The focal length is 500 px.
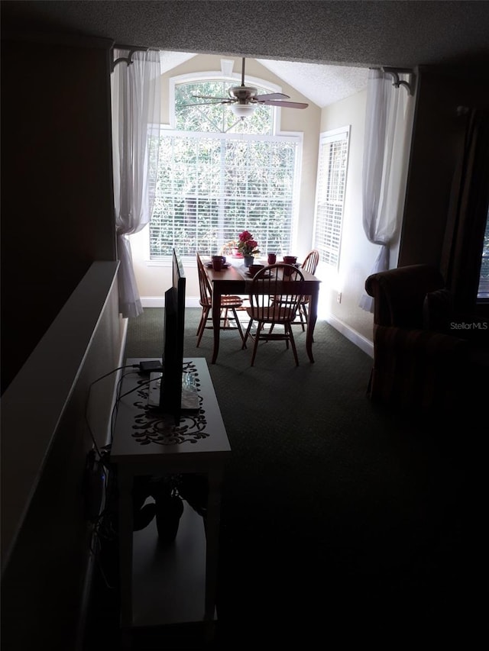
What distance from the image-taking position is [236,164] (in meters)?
6.07

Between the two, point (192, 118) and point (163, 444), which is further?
point (192, 118)

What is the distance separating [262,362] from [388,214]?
1.71 metres

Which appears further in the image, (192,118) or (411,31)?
(192,118)

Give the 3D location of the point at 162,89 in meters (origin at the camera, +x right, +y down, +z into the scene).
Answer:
(-0.94, -2.70, 5.68)

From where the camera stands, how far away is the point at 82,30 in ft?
10.8

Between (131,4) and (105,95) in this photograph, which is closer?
(131,4)

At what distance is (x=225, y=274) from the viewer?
4.59m

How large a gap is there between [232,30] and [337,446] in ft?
8.91

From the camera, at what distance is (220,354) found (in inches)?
185

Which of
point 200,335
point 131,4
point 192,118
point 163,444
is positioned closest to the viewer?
point 163,444

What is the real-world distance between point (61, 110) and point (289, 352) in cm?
281

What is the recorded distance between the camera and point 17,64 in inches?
134

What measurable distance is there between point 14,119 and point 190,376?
260 cm

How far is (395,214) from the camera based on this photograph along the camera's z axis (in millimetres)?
4273

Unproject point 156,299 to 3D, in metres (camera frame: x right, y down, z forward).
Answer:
(-1.09, -0.32, 6.15)

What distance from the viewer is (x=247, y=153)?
6.07 meters

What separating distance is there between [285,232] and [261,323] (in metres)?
2.39

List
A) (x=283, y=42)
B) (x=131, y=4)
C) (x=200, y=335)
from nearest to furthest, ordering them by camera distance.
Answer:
1. (x=131, y=4)
2. (x=283, y=42)
3. (x=200, y=335)

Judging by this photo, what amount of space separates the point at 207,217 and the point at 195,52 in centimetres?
249

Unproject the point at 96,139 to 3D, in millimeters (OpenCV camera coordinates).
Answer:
(-1072, -1351, 3600)

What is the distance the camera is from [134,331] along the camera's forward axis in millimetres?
5109

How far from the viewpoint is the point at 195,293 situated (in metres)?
6.28
